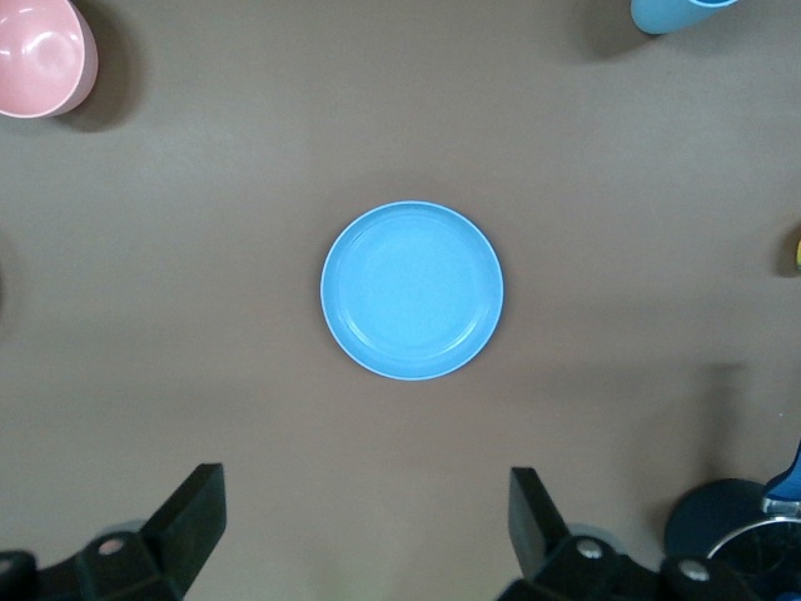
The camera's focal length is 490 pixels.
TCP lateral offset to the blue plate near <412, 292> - 2.4 cm right
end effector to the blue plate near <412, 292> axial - 38.4 cm
